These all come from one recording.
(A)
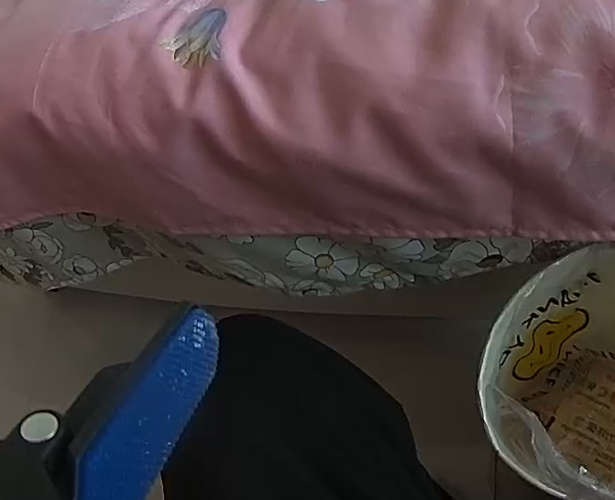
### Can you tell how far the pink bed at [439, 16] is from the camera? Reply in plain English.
31.6 centimetres.

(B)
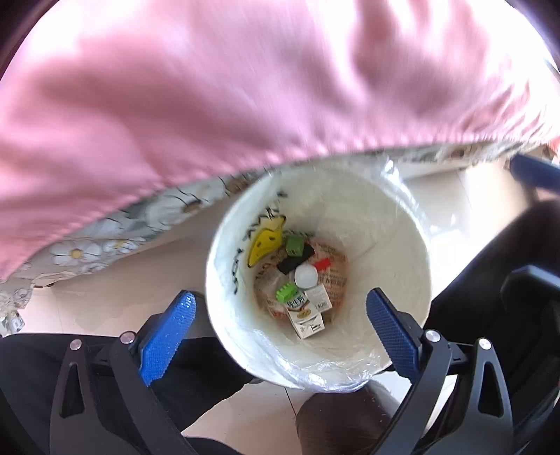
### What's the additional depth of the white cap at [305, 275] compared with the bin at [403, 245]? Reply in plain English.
The white cap at [305, 275] is 18.4 centimetres farther back.

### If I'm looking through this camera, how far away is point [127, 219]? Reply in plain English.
Close to 14.4 centimetres.

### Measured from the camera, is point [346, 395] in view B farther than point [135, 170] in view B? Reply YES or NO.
YES

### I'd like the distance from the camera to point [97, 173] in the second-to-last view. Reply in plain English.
The depth is 42.3 centimetres.

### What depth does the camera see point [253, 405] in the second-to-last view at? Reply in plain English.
The camera is 32.0 centimetres from point [253, 405] in the second-to-last view.

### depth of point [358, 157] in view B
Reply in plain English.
Maybe 21.3 centimetres.

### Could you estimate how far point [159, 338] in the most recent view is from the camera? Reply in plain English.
Close to 7.0 centimetres.

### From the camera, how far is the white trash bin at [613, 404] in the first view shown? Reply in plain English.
63.0 centimetres, roughly.

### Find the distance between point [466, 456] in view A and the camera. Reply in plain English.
Roughly 68.4 centimetres from the viewpoint.

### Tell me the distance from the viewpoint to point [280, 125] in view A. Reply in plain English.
35.1 centimetres or so.

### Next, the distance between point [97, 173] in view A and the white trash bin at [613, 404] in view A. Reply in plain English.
64.5 centimetres

